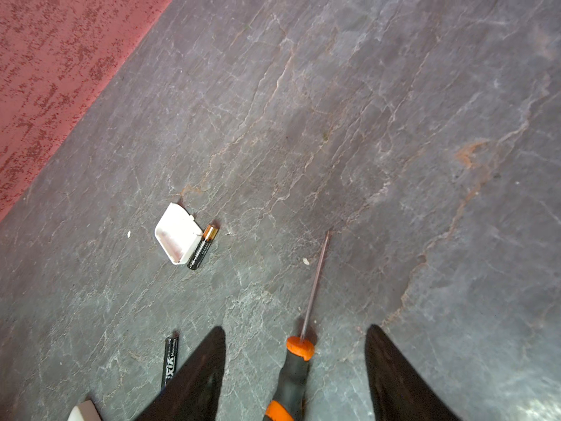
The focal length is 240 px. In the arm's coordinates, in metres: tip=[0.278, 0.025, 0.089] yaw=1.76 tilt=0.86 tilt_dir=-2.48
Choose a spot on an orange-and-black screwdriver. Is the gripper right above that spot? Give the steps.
Orange-and-black screwdriver: pixel (292, 372)
Spot straight below the gripper: (344, 311)
Gap right in the picture ≈ -0.033 m
Gap up in the picture ≈ -0.035 m
Picture right, in the arm's axes = (cos(yaw), sin(yaw)) = (cos(1.76), sin(1.76)) = (-0.188, 0.982)
Picture up, in the arm's axes = (-sin(yaw), cos(yaw)) = (-0.982, -0.188)
Move = gap right * picture right + gap up * picture up = -0.033 * (-0.188, 0.982) + (-0.035) * (-0.982, -0.188) = (0.041, -0.026) m
Goal = tip + move = (0.278, 0.025) + (0.041, -0.026) = (0.319, -0.001) m
Distance to move = sqrt(0.041^2 + (-0.026)^2) = 0.049 m
Lined up (within 0.02 m)? 0.049 >= 0.02, so no
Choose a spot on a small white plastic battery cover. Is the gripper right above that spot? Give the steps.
Small white plastic battery cover: pixel (177, 239)
Spot straight below the gripper: (344, 311)
Gap right in the picture ≈ -0.167 m
Gap up in the picture ≈ 0.057 m
Picture right, in the arm's axes = (cos(yaw), sin(yaw)) = (cos(1.76), sin(1.76)) = (-0.188, 0.982)
Picture up, in the arm's axes = (-sin(yaw), cos(yaw)) = (-0.982, -0.188)
Move = gap right * picture right + gap up * picture up = -0.167 * (-0.188, 0.982) + 0.057 * (-0.982, -0.188) = (-0.025, -0.175) m
Goal = tip + move = (0.278, 0.025) + (-0.025, -0.175) = (0.253, -0.150) m
Distance to move = sqrt((-0.025)^2 + (-0.175)^2) = 0.177 m
Lined up (within 0.02 m)? 0.177 >= 0.02, so no
